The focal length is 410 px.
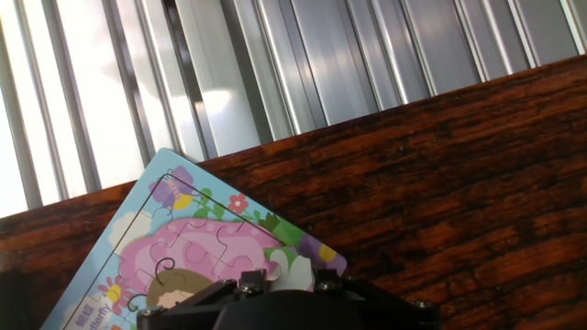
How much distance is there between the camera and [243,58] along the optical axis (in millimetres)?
294

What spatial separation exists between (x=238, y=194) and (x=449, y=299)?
0.522ft

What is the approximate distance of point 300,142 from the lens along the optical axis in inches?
11.32

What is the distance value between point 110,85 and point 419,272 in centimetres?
24.8

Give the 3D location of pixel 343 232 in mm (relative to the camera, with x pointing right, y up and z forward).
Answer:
(32, -49, 282)

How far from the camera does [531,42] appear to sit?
0.30m

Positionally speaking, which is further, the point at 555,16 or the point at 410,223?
the point at 555,16

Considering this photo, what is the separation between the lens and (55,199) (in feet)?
0.92

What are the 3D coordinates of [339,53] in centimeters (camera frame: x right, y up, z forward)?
(3.1, 7.7, 29.7)

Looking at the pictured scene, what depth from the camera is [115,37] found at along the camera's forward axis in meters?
0.29

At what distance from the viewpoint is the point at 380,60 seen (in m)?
0.30

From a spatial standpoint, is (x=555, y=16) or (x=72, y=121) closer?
(x=72, y=121)

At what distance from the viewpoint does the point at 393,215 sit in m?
0.28

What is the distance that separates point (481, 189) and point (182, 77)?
0.733 ft

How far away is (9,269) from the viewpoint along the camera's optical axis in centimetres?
27.1

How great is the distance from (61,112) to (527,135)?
0.33 metres
